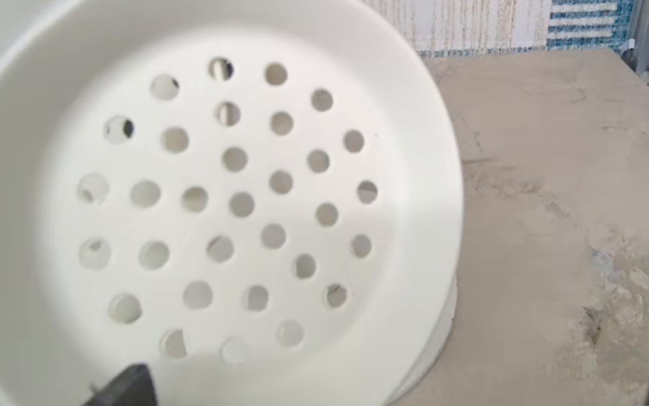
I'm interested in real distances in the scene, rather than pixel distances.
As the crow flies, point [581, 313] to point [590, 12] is 34 centimeters.
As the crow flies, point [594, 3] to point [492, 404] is 40 centimeters.
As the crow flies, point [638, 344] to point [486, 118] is 20 centimeters.
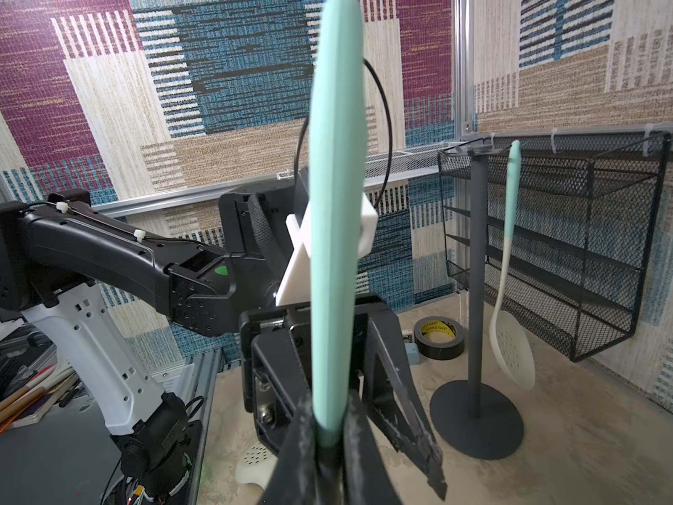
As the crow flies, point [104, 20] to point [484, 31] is 76 centimeters.
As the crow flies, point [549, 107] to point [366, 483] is 68 centimeters.
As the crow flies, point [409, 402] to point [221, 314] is 18 centimeters.
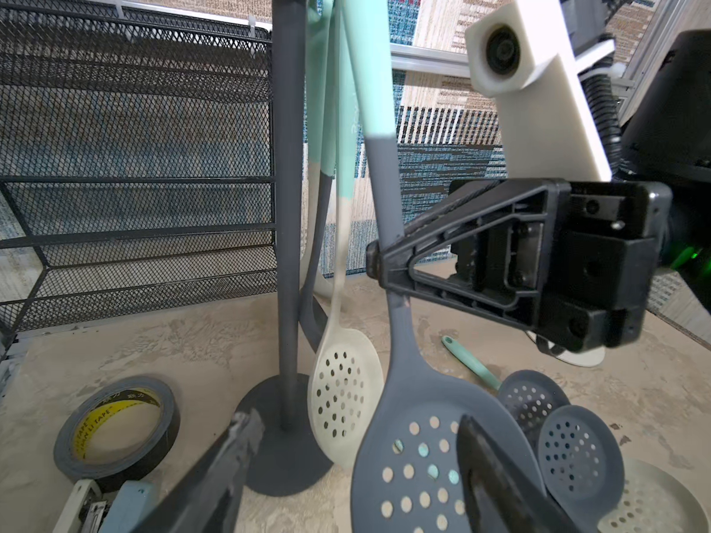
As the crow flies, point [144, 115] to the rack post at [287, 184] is 32 centimeters.
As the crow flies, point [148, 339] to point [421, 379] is 47 centimeters.
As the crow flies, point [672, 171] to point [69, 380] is 61 centimeters.
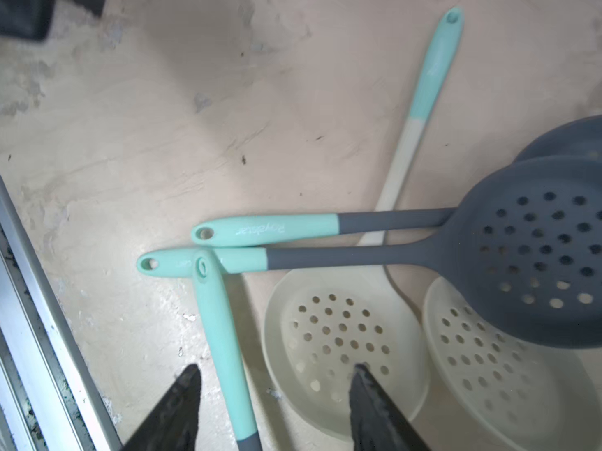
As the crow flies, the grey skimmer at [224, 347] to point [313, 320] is 6 centimeters.
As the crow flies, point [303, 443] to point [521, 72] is 33 centimeters.
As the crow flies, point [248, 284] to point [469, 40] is 28 centimeters.
